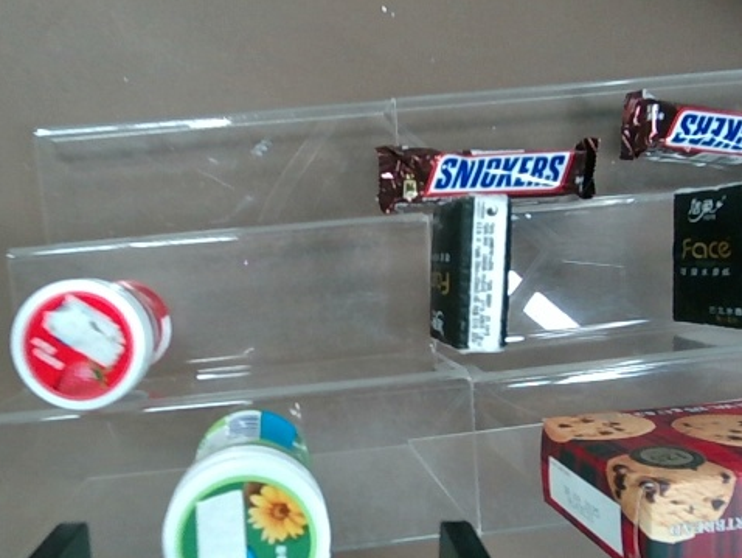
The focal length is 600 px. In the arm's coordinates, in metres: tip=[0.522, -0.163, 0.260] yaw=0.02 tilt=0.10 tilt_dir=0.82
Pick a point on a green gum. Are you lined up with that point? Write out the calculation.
Green gum: at (246, 527)
Where the gripper would land: (267, 481)
Offset right in the image ≈ -0.007 m
Offset up in the image ≈ -0.014 m
Image right, in the arm's axes = (cos(yaw), sin(yaw)) = (cos(0.02), sin(0.02)) = (1.000, 0.020)
Image up, in the arm's axes = (-sin(yaw), cos(yaw)) = (-0.020, 1.000)
Move = offset right × image right + offset up × image up = -0.007 × (1.000, 0.020) + (-0.014) × (-0.020, 1.000) = (-0.007, -0.014) m
Target = tip + move = (0.522, -0.163) + (-0.007, -0.014) = (0.515, -0.177) m
Distance to move = √((-0.007)² + (-0.014)²) = 0.016 m
Lined up (within 0.02 m)? 0.016 < 0.02, so yes
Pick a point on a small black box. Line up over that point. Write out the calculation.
Small black box: at (735, 255)
Where the gripper would land: (267, 481)
Offset right in the image ≈ 0.236 m
Offset up in the image ≈ 0.075 m
Image right, in the arm's axes = (cos(yaw), sin(yaw)) = (cos(0.02), sin(0.02)) = (1.000, 0.020)
Image up, in the arm's axes = (-sin(yaw), cos(yaw)) = (-0.020, 1.000)
Move = offset right × image right + offset up × image up = 0.236 × (1.000, 0.020) + 0.075 × (-0.020, 1.000) = (0.234, 0.080) m
Target = tip + move = (0.522, -0.163) + (0.234, 0.080) = (0.756, -0.083) m
Distance to move = √(0.234² + 0.080²) = 0.247 m
Lined up already (within 0.02 m)? 0.247 ≥ 0.02, so no
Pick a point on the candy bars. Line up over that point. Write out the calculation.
Candy bars: at (485, 174)
Where the gripper would land: (267, 481)
Offset right in the image ≈ 0.139 m
Offset up in the image ≈ 0.132 m
Image right, in the arm's axes = (cos(yaw), sin(yaw)) = (cos(0.02), sin(0.02)) = (1.000, 0.020)
Image up, in the arm's axes = (-sin(yaw), cos(yaw)) = (-0.020, 1.000)
Move = offset right × image right + offset up × image up = 0.139 × (1.000, 0.020) + 0.132 × (-0.020, 1.000) = (0.136, 0.135) m
Target = tip + move = (0.522, -0.163) + (0.136, 0.135) = (0.658, -0.028) m
Distance to move = √(0.136² + 0.135²) = 0.192 m
Lined up already (within 0.02 m)? 0.192 ≥ 0.02, so no
